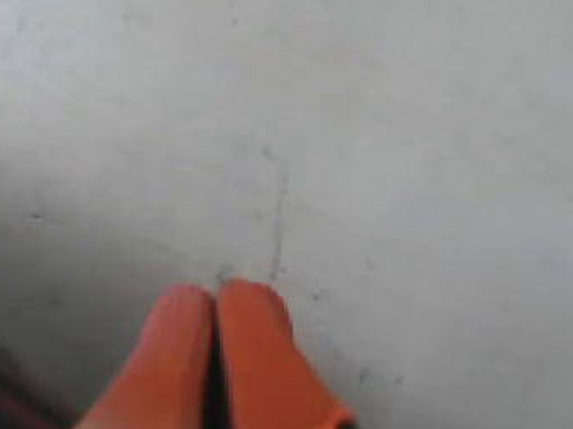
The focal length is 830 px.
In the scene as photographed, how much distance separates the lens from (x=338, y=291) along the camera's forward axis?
198 millimetres

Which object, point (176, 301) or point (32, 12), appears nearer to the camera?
point (176, 301)

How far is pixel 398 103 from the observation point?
0.193 m

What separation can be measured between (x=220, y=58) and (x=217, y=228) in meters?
0.042

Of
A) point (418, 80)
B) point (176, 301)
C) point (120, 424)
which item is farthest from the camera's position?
point (418, 80)

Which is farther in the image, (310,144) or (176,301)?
(310,144)

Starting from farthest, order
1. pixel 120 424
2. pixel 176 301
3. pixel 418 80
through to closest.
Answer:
pixel 418 80 > pixel 176 301 > pixel 120 424

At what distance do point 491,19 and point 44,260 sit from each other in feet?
0.404

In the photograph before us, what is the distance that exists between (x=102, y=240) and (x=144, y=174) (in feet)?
0.065

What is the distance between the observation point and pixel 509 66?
0.620 ft

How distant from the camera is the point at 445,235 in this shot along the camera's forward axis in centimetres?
19.4

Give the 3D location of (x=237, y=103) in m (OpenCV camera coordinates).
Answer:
(-0.012, -0.027, 0.200)

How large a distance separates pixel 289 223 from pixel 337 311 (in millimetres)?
23

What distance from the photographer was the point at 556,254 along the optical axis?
0.190 m

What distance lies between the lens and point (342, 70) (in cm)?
19.5

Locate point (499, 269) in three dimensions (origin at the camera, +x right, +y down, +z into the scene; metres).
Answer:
(0.047, 0.012, 0.192)

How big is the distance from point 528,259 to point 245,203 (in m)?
0.065

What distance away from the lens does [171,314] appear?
0.105 metres

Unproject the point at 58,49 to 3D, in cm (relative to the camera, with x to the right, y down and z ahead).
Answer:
(-5.8, -4.2, 20.7)

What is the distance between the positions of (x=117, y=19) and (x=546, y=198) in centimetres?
11.0

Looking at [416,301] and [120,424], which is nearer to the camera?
[120,424]

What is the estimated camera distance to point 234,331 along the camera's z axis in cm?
10.1

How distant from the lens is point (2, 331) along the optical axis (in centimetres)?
21.3
